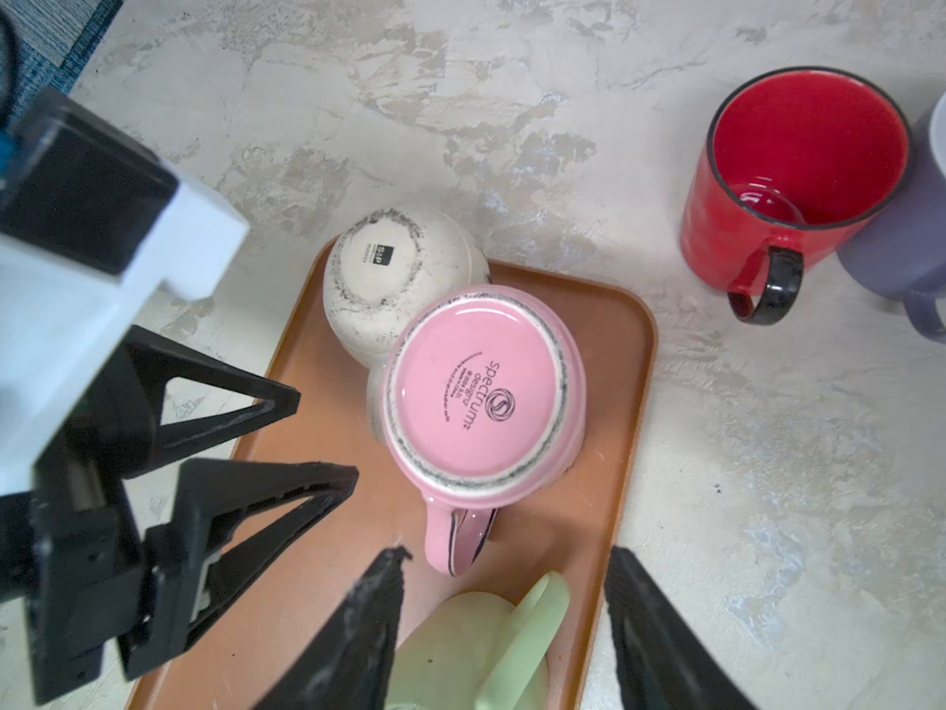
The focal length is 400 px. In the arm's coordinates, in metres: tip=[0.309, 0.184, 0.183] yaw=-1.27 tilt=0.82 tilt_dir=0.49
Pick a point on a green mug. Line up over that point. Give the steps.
Green mug: at (483, 645)
Where the gripper would land: (554, 529)
Offset right in the image ≈ -0.030 m
Offset up in the image ≈ -0.043 m
Image right, in the arm's axes = (cos(yaw), sin(yaw)) = (cos(-1.27), sin(-1.27)) = (0.296, -0.955)
Image up, in the arm's axes = (-sin(yaw), cos(yaw)) = (0.955, 0.296)
Move = offset right × image right + offset up × image up = -0.030 × (0.296, -0.955) + (-0.043) × (0.955, 0.296) = (-0.050, 0.016) m
Target = tip + move = (0.309, 0.184) + (-0.050, 0.016) = (0.259, 0.200) m
Distance to move = √((-0.050)² + 0.016²) = 0.052 m
Lined up already (within 0.02 m)? 0.052 ≥ 0.02, so no
